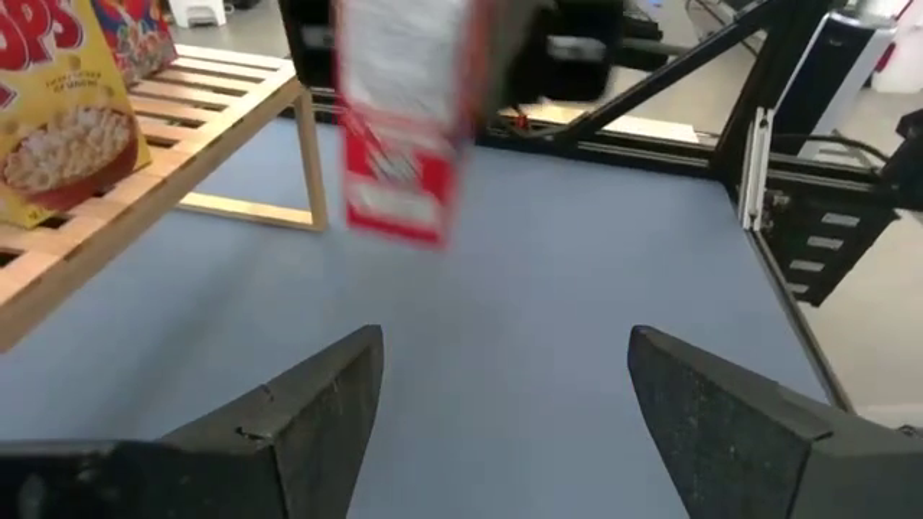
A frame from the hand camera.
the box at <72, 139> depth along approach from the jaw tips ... 4.8 in
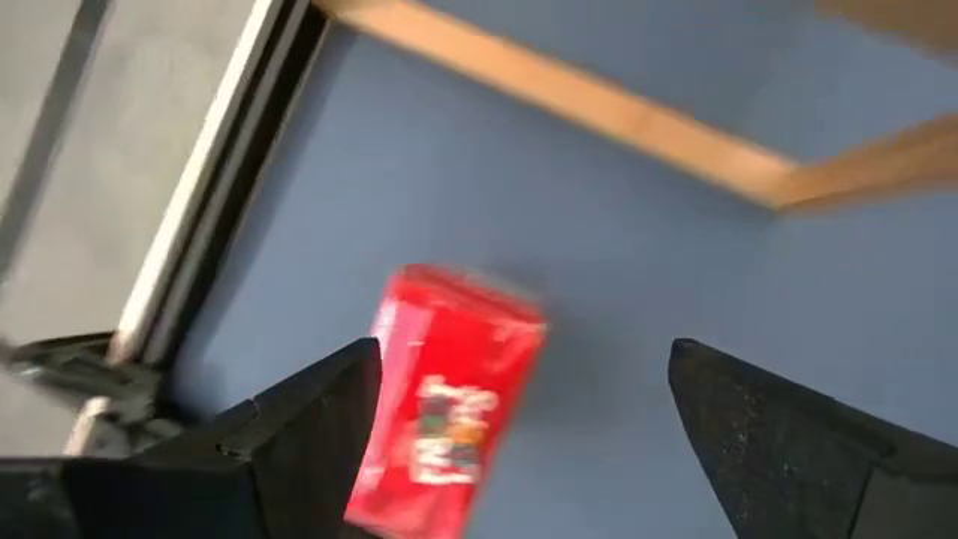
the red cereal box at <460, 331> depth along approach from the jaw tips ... 0.8 in
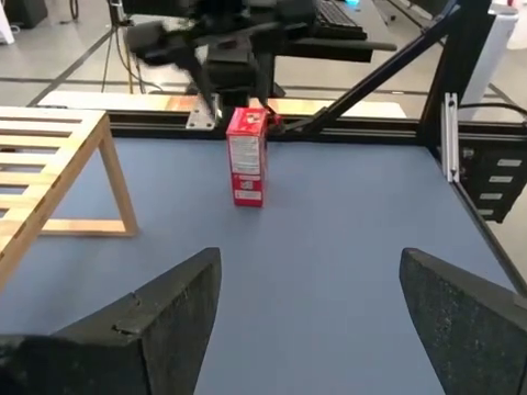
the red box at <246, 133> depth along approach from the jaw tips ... 13.3 in
